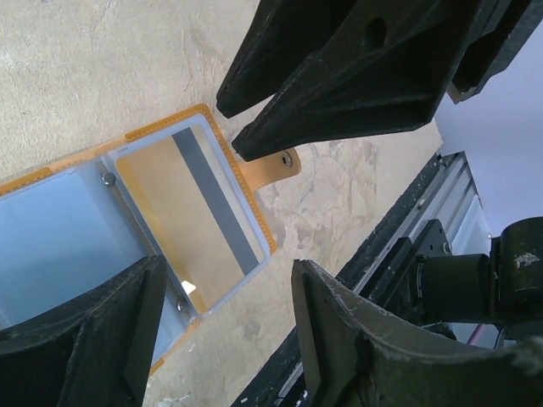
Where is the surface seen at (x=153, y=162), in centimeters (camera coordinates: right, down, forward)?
(-5.7, -2.0, 17.3)

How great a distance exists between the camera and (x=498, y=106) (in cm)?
53.2

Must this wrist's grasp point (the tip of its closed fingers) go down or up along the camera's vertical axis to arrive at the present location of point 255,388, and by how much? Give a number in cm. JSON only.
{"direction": "down", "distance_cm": 8.7}

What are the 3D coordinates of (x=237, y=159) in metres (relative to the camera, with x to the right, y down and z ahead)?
(-0.022, -0.028, 0.233)

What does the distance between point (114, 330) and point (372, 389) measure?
0.207ft

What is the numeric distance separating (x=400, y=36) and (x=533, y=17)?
49 mm

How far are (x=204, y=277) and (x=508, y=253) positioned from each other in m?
0.258

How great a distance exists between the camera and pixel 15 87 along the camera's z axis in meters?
0.147

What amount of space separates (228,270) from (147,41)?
0.135 meters

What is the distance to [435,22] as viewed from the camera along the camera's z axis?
10.5 cm

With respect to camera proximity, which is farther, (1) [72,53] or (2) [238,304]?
(2) [238,304]

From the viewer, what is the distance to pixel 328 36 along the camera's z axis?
15.5 centimetres

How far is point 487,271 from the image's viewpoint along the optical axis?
0.327 metres

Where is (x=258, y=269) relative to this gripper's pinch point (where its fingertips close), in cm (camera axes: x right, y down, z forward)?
(1.0, 1.2, 6.2)

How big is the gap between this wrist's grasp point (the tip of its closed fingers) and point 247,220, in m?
0.063

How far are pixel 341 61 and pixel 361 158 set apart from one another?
0.251 m

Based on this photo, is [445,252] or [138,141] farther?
[445,252]

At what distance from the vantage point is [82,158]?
0.159 meters

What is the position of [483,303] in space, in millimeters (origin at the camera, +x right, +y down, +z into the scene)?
(179, 85, 321)

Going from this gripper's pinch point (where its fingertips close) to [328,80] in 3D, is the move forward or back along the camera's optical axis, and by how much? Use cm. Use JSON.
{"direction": "back", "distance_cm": 2.7}

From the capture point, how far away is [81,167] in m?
0.151

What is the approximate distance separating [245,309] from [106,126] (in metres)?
0.129

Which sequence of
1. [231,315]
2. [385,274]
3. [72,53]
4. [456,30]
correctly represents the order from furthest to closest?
[385,274] → [231,315] → [72,53] → [456,30]

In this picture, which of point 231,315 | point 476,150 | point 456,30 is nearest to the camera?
point 456,30

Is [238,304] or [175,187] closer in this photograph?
[175,187]

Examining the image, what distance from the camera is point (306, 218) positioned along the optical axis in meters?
0.279

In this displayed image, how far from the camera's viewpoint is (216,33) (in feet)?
0.796
